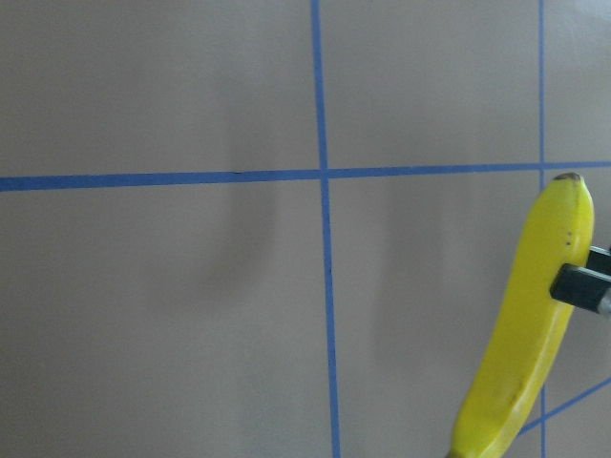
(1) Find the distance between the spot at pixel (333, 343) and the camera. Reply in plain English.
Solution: The depth of the spot at pixel (333, 343) is 47.7 cm.
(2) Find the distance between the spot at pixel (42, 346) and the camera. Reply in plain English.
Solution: The depth of the spot at pixel (42, 346) is 33.4 cm.
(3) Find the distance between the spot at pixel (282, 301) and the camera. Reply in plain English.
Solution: The depth of the spot at pixel (282, 301) is 44.9 cm.
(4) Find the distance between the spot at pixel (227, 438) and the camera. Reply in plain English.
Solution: The depth of the spot at pixel (227, 438) is 41.4 cm.
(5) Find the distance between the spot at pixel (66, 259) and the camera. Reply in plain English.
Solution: The depth of the spot at pixel (66, 259) is 34.3 cm.
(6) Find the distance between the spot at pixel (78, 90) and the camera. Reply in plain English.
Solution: The depth of the spot at pixel (78, 90) is 34.6 cm.
